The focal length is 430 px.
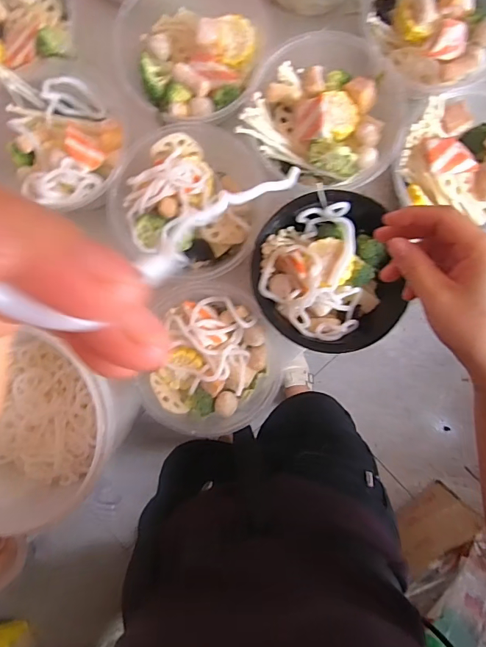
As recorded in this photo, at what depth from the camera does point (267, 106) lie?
464 millimetres

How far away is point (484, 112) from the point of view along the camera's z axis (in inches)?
19.26

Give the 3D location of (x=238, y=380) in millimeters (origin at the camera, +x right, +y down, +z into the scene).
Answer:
(-5, 63, 471)

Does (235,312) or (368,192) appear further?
(368,192)

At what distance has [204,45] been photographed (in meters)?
0.44

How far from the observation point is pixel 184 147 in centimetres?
47.0

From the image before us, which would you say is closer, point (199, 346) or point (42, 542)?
point (199, 346)

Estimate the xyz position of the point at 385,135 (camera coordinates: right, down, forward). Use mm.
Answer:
(156, -206, 465)

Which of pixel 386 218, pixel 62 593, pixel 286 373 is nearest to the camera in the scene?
pixel 386 218

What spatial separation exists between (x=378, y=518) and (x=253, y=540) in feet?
0.52

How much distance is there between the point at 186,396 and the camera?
0.49 metres

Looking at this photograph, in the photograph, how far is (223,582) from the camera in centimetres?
33.9

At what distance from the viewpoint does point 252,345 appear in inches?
18.65

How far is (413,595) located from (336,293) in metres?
1.05

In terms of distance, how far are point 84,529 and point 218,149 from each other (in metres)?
1.49

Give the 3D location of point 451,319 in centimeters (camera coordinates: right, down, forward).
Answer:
(14.7, -0.3, 30.2)

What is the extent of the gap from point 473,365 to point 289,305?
197 mm

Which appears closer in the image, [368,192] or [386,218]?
[386,218]

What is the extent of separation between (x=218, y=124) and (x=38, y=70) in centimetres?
21.6

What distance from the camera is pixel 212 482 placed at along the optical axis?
0.48m

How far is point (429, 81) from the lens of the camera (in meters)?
0.48

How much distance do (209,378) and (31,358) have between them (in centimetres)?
25.0

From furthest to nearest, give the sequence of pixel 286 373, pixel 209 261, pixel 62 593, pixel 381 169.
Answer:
pixel 62 593 → pixel 286 373 → pixel 209 261 → pixel 381 169
